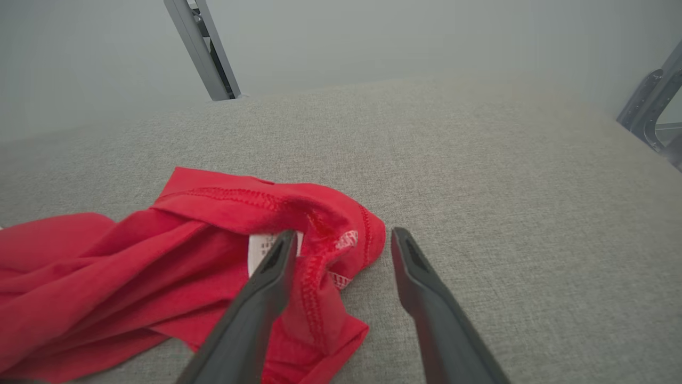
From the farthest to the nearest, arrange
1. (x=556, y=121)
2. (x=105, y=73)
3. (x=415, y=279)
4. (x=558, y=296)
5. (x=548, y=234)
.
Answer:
(x=105, y=73), (x=556, y=121), (x=548, y=234), (x=558, y=296), (x=415, y=279)

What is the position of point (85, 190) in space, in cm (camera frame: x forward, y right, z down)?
(22.4, -22.5, -2.0)

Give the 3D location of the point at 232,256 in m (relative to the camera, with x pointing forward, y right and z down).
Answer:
(0.118, -0.049, 0.019)

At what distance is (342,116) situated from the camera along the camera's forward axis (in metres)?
0.269

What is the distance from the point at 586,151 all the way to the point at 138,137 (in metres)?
0.431

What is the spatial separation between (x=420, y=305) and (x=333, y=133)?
0.200 metres

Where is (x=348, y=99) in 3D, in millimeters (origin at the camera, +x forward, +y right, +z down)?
(295, 8, -129)

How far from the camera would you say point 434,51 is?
1.778 feet

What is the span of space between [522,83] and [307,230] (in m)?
0.324

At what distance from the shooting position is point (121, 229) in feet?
0.353

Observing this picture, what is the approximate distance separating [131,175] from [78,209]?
47 mm

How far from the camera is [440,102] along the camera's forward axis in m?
0.272

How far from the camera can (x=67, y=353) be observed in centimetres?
11.8

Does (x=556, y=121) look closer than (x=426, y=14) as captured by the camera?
Yes

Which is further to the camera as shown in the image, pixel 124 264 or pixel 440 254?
pixel 440 254

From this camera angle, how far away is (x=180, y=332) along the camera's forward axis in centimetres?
11.8

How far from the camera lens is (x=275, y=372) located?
0.118 meters

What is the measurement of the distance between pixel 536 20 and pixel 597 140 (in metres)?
0.446

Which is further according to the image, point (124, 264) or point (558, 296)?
point (558, 296)

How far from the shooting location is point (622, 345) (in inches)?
4.65

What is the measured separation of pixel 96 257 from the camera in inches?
4.08

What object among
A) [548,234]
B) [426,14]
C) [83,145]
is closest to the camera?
[548,234]

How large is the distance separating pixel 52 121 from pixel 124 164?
0.683m
